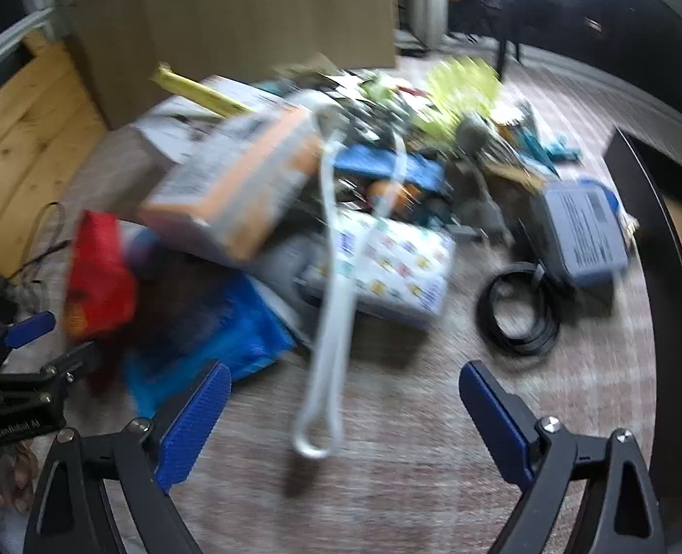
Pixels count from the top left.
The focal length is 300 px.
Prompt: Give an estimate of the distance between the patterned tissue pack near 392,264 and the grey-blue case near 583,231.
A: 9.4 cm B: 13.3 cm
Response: B

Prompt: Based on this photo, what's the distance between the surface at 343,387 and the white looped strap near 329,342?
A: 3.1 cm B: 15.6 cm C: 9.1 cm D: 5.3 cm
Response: A

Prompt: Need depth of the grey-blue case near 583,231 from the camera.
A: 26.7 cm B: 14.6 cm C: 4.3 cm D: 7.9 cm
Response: B

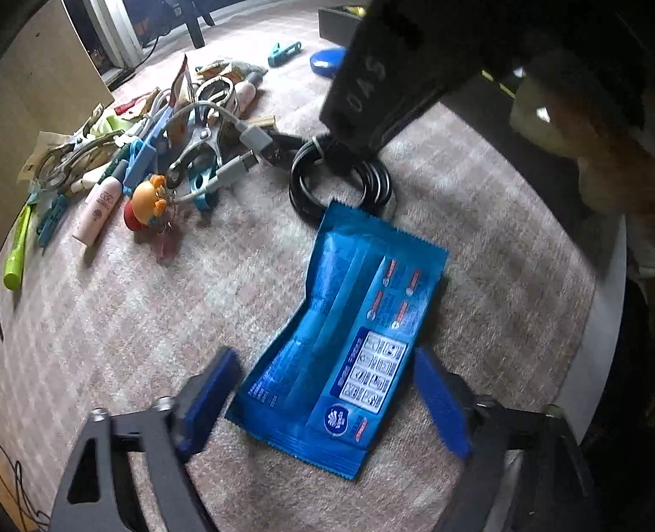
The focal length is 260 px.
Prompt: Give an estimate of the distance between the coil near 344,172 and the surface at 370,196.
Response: 2.4 cm.

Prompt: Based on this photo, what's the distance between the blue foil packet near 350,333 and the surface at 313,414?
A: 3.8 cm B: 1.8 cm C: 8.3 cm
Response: A

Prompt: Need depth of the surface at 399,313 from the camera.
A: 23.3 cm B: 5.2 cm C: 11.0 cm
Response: C

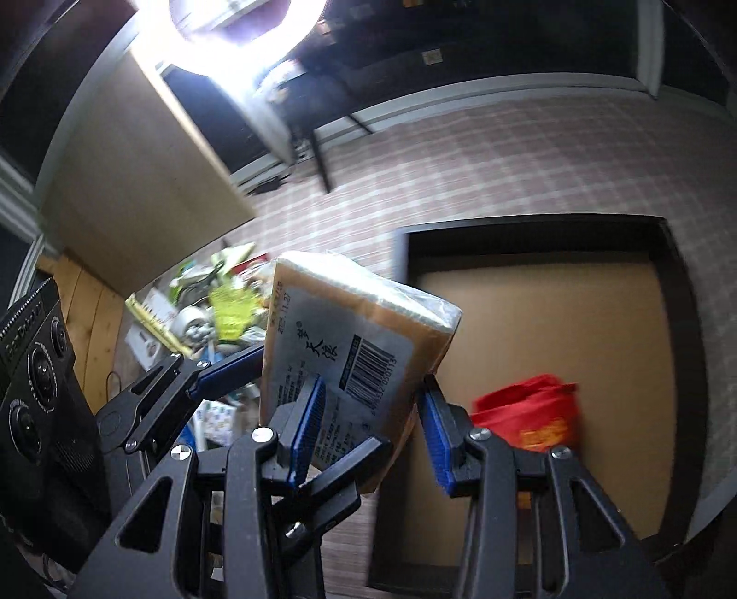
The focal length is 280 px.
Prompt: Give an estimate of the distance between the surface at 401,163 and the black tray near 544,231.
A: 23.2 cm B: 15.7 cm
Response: A

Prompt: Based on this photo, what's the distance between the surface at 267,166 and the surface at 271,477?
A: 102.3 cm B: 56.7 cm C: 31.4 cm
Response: B

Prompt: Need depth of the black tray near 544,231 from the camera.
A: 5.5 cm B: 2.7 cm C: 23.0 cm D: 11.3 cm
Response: C

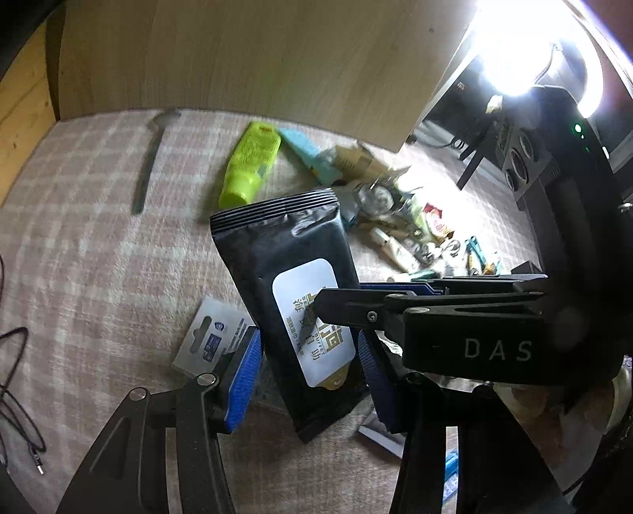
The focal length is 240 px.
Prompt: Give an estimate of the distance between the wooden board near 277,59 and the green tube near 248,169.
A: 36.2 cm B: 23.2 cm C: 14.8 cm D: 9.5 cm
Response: C

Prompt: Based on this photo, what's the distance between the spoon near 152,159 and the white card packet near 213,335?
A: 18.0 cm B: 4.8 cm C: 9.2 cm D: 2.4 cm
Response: A

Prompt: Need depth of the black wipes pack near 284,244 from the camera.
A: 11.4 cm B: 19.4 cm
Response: A

